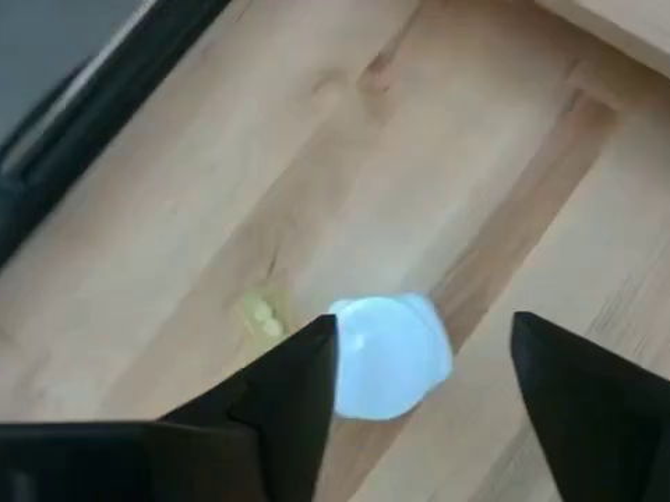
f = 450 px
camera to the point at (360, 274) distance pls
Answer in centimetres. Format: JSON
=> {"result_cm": 23.2}
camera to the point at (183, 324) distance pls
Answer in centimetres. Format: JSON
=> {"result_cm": 24.5}
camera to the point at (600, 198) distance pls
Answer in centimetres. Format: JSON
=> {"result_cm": 21.6}
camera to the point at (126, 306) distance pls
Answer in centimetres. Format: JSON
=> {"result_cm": 25.2}
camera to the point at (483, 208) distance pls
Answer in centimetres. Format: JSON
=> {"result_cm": 22.6}
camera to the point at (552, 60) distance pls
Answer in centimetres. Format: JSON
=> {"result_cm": 23.4}
